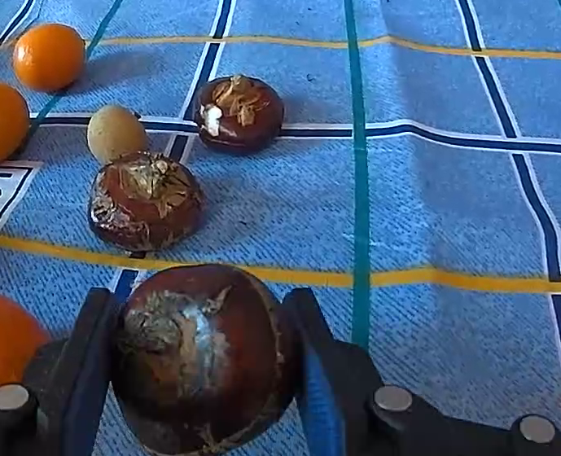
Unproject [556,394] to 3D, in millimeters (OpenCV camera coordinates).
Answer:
(91, 55, 138)

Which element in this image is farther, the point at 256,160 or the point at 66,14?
the point at 66,14

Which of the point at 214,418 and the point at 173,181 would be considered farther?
the point at 173,181

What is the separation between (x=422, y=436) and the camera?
0.07 metres

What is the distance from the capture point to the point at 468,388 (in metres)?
0.14

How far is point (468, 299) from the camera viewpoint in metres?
0.16

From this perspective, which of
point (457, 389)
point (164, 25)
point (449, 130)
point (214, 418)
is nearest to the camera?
point (214, 418)

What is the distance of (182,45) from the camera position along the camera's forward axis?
268mm

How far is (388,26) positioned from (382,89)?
0.07 metres

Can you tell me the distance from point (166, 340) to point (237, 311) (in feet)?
0.05

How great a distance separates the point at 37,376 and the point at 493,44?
11.21 inches

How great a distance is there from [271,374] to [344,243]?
3.41 inches

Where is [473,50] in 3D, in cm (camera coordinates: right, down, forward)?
(11.6, -9.8, 26.4)

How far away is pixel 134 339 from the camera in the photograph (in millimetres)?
99

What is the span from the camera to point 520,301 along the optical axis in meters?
0.16

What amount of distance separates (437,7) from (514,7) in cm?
5.5

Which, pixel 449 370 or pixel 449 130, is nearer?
pixel 449 370

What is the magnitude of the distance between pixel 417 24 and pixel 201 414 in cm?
26.3

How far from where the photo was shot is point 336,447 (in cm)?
7.7

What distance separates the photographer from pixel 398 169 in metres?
0.20

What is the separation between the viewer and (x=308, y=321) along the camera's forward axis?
4.18 inches

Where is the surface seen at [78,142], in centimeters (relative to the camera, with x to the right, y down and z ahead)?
(-9.2, -3.9, 21.3)

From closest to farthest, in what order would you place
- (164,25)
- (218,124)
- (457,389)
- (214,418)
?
(214,418) < (457,389) < (218,124) < (164,25)
